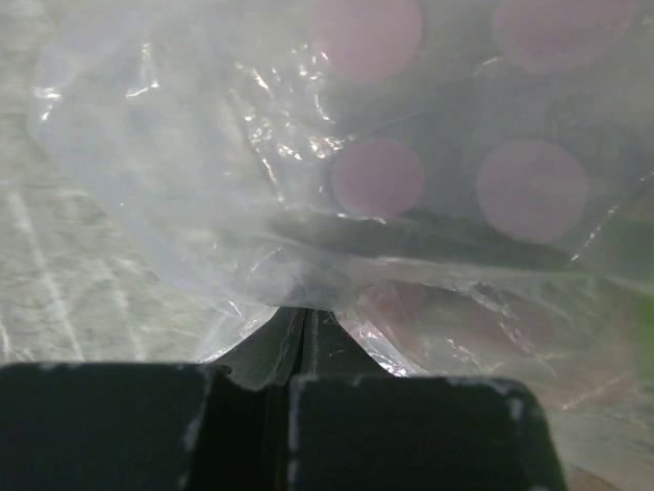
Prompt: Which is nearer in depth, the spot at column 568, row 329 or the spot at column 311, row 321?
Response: The spot at column 311, row 321.

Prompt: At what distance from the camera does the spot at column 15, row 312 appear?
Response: Around 20 cm.

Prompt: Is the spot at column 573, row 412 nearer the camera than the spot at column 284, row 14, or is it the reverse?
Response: The spot at column 284, row 14.

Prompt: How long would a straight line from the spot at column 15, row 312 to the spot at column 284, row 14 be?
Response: Around 20 cm.

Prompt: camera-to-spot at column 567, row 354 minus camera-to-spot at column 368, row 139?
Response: Around 3 cm.

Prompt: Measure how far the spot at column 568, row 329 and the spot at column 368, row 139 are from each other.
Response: Around 10 cm.

